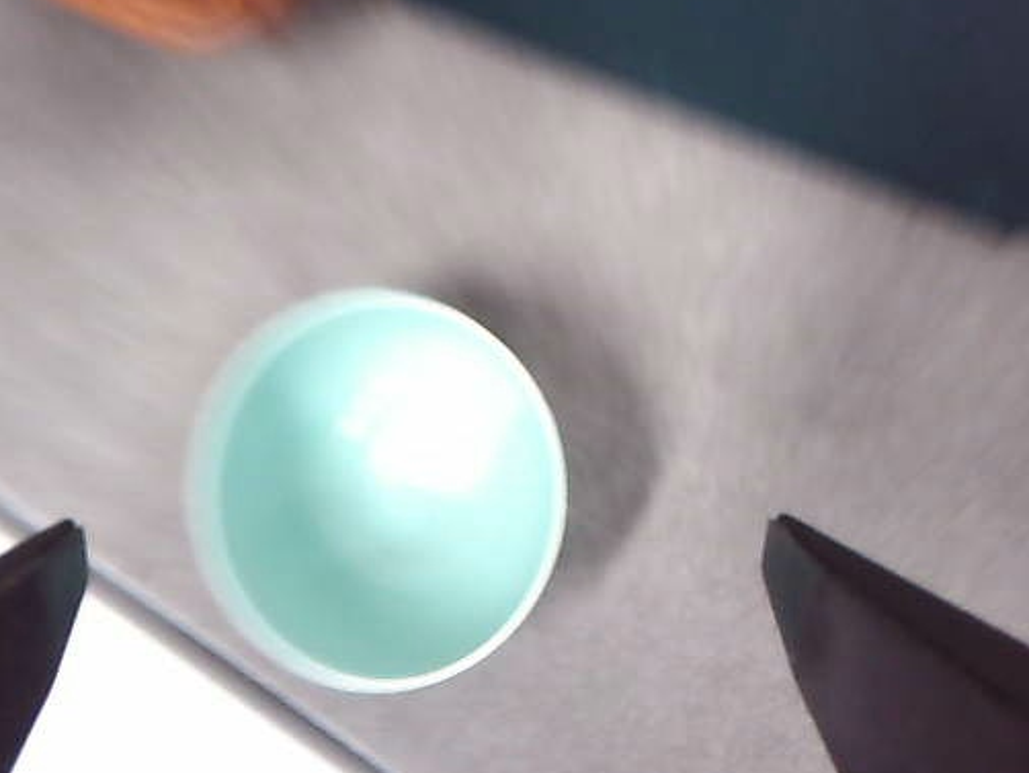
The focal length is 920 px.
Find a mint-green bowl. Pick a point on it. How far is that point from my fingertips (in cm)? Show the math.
Where the fingertips would meet: pixel (431, 547), depth ≈ 12.3 cm
Mint-green bowl: pixel (378, 480), depth ≈ 33.7 cm
Forward = object depth − fingertip depth = 33.7 − 12.3 = 21.4 cm
Right of the fingertips ≈ -1.8 cm
Down from the fingertips ≈ 2.7 cm
Distance = √(forward² + right² + down²) = √(21.4² + (-1.8)² + 2.7²) = 21.6 cm
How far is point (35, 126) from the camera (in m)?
0.41
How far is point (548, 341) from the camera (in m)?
0.33
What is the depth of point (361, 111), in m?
0.36
